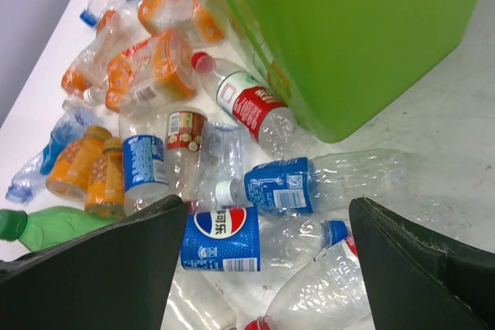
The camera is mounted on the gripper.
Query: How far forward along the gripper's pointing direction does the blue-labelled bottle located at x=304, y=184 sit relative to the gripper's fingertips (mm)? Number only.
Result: 99
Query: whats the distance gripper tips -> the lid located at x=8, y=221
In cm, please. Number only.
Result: 30
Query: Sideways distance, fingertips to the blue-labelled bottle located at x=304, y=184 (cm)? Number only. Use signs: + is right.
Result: 4
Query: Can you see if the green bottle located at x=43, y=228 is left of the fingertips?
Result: yep
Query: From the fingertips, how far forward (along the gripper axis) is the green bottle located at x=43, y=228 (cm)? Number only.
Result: 7
